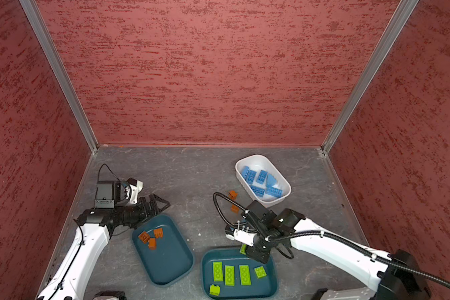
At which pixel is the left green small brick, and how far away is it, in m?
(214, 290), 0.783 m
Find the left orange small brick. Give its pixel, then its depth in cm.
(145, 237), 90.4 cm
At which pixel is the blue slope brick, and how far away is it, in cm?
(270, 180), 109.8 cm
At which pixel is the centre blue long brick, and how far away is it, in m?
(261, 178), 1.098 m
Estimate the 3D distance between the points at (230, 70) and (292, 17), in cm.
26.7
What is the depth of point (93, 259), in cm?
50.8
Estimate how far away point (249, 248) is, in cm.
72.2
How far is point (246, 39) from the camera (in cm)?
87.1
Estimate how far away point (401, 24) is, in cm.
82.5
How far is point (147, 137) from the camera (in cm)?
124.8
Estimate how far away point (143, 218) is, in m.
0.71
